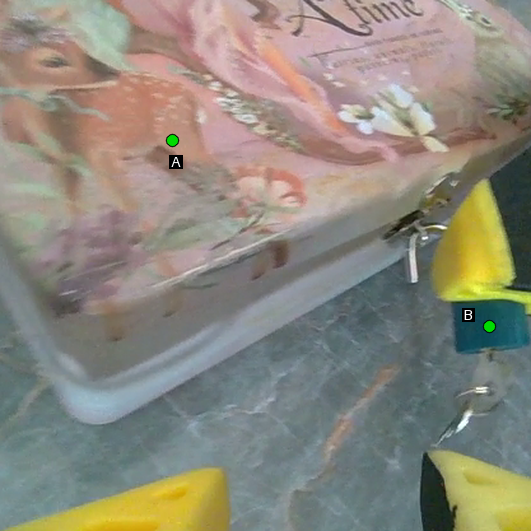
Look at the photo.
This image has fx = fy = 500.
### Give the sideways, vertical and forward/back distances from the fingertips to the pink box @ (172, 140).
left: 1.5 in; up: 2.1 in; forward: 2.2 in

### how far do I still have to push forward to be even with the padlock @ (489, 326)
2.8 in

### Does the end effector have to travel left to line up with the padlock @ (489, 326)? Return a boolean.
false

